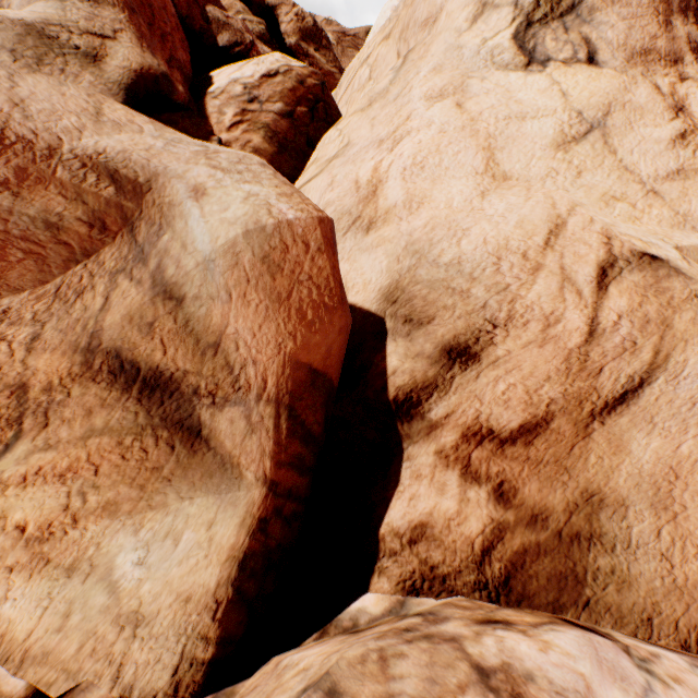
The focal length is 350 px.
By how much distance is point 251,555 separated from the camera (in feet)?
10.4

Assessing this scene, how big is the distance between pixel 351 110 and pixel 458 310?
18.7 feet

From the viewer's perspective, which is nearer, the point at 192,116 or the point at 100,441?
the point at 100,441

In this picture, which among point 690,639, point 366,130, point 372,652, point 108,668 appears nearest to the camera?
point 372,652

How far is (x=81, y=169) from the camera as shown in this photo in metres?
3.78

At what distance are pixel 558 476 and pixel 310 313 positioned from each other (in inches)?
119

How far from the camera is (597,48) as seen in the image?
5.95 m

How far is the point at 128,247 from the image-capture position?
12.5ft

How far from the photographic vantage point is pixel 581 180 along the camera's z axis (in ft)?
16.8

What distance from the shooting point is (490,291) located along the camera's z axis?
4.09m

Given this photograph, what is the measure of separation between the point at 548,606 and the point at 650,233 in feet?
15.0

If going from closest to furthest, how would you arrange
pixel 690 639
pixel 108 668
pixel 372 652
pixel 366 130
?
pixel 372 652
pixel 108 668
pixel 690 639
pixel 366 130

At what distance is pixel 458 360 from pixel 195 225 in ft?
10.1

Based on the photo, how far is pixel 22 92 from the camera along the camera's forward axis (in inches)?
150

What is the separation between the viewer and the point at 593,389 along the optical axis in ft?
12.0

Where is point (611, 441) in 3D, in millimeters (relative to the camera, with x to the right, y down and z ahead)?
(2689, 945, 3578)

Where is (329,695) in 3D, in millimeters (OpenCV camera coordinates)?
(-112, 2041, 2057)

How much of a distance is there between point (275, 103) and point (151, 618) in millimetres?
8554

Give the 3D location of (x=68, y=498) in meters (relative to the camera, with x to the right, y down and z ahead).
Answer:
(-2.60, 1.39, 3.23)

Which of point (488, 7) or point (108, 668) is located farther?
point (488, 7)

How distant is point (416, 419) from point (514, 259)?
2254 millimetres

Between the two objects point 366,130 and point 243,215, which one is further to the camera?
point 366,130

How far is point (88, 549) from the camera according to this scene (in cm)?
312
